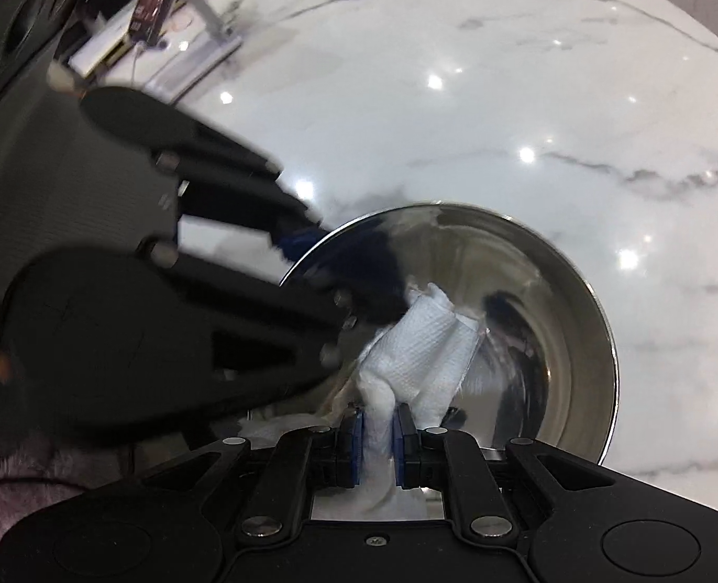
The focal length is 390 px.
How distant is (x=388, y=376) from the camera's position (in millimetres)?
136

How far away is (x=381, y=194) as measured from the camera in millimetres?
273

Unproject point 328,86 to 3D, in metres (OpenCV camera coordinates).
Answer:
(-0.029, -0.186, 0.319)

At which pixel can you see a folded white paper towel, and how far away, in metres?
(422, 345), 0.142 metres

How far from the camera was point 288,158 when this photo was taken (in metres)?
0.301

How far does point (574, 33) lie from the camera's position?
11.46 inches

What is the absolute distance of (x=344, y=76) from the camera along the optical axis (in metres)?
0.319

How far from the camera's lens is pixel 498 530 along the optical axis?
50 millimetres

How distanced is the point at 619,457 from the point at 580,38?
14.98 inches

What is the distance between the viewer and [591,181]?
0.800ft

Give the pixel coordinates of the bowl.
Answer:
(537, 303)

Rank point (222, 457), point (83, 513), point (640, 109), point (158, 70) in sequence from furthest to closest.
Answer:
point (158, 70), point (640, 109), point (222, 457), point (83, 513)

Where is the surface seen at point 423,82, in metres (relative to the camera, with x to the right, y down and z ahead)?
(0.053, -0.181, 0.299)

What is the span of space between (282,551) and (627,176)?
31.6 cm

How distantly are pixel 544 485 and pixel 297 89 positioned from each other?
14.11 inches

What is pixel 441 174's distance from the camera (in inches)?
10.58

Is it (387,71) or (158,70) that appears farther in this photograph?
(158,70)

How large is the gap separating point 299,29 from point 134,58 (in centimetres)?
28.9

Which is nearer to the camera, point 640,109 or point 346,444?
point 346,444
